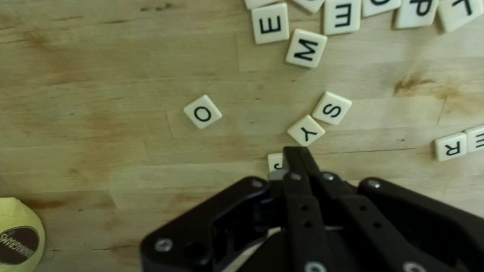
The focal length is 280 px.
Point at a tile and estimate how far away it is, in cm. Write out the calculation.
Location: (202, 112)
Edges: (194, 101), (211, 123)
Size in the image = √((211 - 194)² + (123 - 101)²) = 28 px
Physical size ≈ 1.9 cm
Distance from the camera = focal length · physical size / size in the image = 280 · 1.9 / 28 = 19.0 cm
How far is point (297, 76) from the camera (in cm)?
17.0
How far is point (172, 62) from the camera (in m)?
0.167
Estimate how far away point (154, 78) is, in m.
0.173
